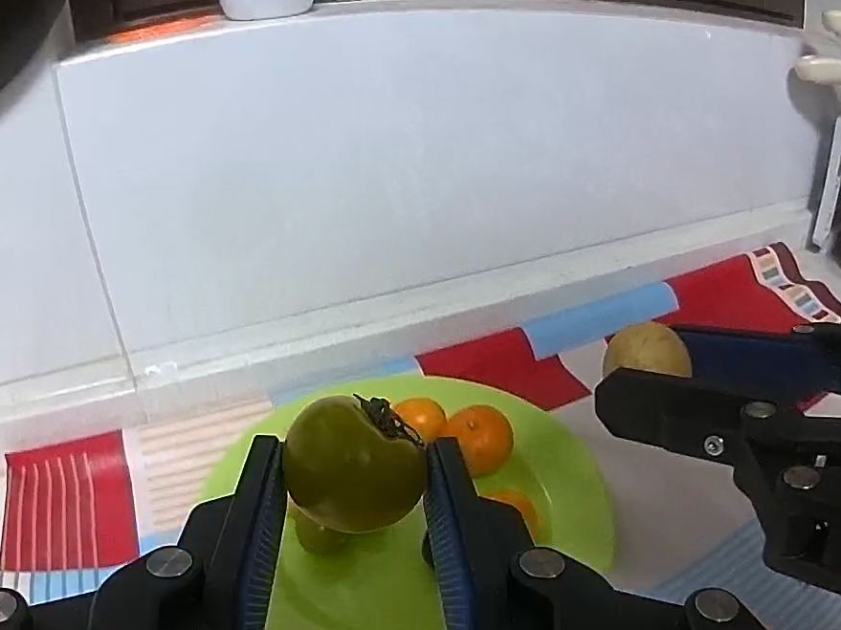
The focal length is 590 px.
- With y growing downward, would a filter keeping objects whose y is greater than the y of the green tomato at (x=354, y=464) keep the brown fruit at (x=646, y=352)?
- No.
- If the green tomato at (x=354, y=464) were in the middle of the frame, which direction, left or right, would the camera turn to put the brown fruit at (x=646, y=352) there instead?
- Right.
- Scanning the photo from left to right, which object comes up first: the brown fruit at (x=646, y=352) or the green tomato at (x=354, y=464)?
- The green tomato.
